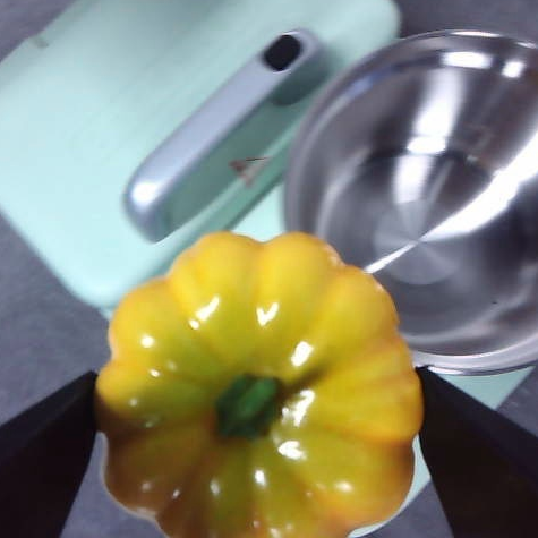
For the hand to aim right at the pumpkin, up or down according to its camera?
[A] up
[B] down
Answer: [A] up
What depth would a depth sensor at the camera report for the pumpkin?
[A] 15 centimeters
[B] 10 centimeters
Answer: [B] 10 centimeters
